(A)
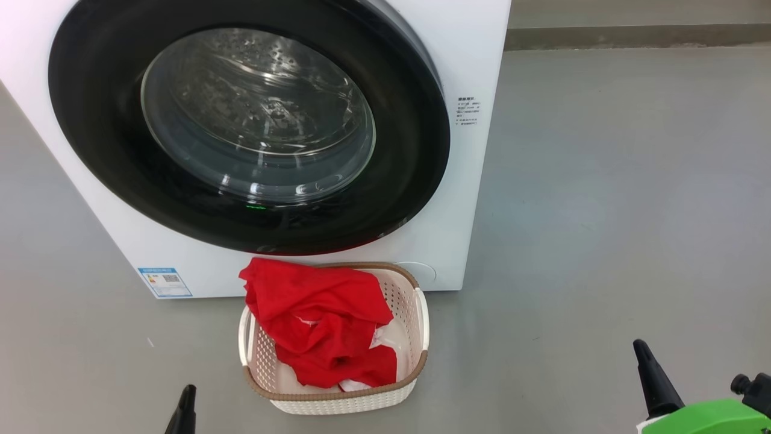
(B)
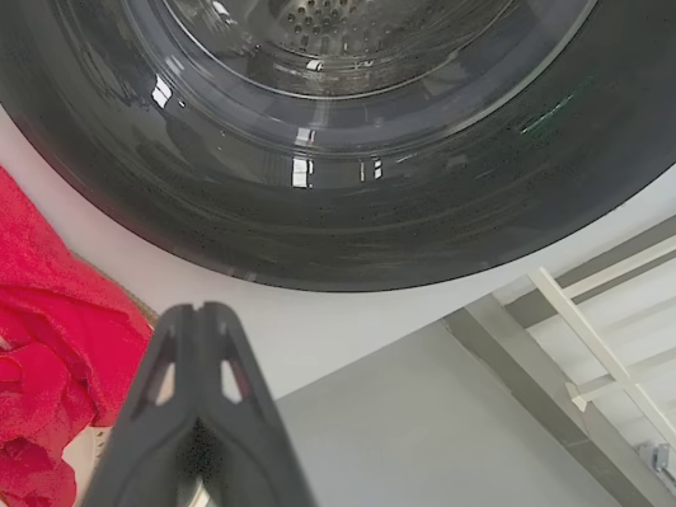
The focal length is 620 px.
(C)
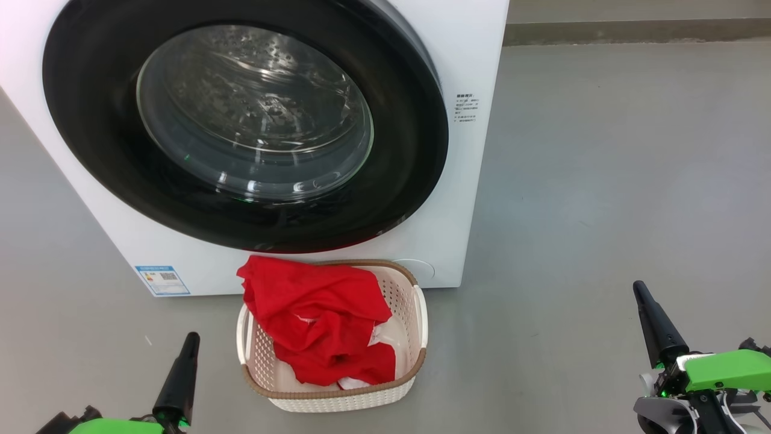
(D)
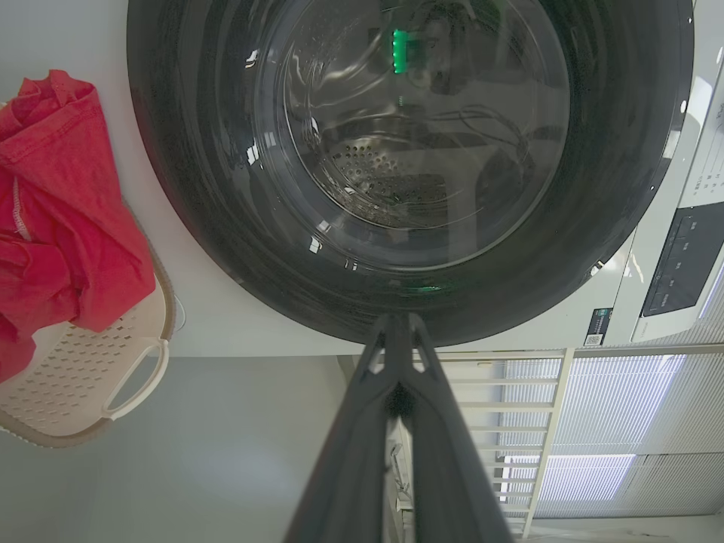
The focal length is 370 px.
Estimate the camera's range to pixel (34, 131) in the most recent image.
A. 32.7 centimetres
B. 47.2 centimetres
A
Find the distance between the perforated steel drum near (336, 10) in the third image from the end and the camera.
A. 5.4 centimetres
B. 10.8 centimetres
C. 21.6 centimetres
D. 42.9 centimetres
D
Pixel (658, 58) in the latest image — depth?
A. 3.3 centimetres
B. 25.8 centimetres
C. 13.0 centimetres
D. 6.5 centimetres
B
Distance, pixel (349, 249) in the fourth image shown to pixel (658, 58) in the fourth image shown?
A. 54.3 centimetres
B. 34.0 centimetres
B
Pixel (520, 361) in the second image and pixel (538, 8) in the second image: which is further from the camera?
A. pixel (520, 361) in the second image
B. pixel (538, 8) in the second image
A
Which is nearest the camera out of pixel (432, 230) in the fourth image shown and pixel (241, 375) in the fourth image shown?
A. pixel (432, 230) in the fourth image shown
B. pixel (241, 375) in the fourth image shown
A
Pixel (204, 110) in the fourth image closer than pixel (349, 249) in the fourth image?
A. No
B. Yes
B
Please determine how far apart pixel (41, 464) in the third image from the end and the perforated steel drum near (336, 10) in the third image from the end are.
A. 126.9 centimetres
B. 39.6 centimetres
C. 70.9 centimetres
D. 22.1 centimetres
B
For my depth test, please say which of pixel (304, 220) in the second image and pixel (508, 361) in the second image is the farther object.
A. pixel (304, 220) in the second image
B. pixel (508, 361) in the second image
B
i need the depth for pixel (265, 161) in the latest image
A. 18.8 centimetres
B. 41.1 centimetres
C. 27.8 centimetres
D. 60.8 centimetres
B
